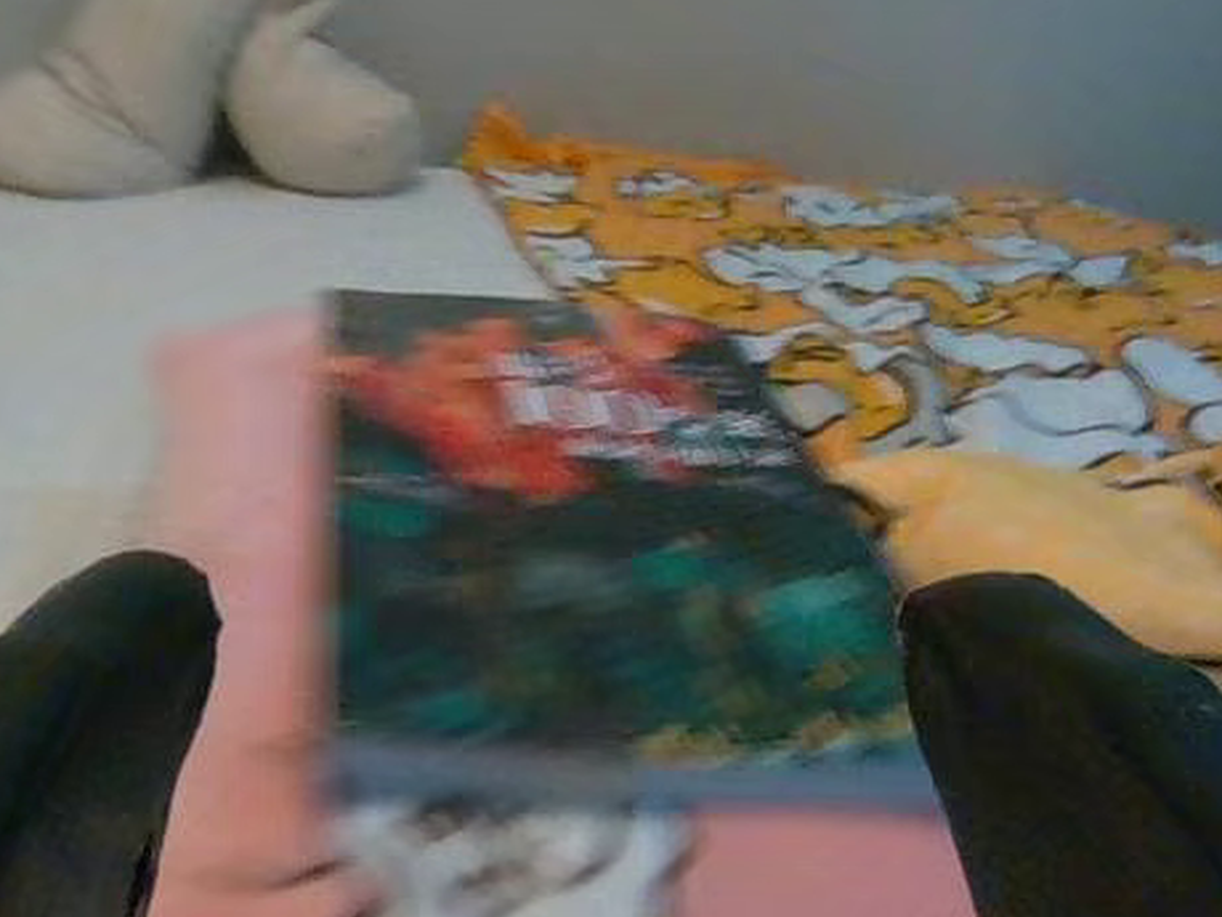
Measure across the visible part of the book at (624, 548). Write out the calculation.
Actual span ≈ 13.5 cm
Endpoints: (333, 548), (875, 548)
Apparent span = 875 − 333 = 542 px
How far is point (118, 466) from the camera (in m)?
0.509
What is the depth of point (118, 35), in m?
0.999
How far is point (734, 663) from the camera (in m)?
0.229
